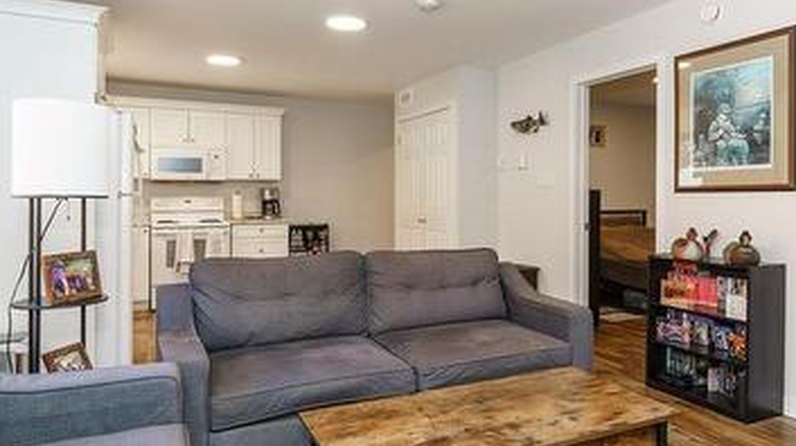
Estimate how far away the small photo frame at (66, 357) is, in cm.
238.3
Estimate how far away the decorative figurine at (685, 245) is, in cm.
337.5
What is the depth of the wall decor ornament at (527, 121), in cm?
493.0
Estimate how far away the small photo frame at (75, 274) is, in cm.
244.1
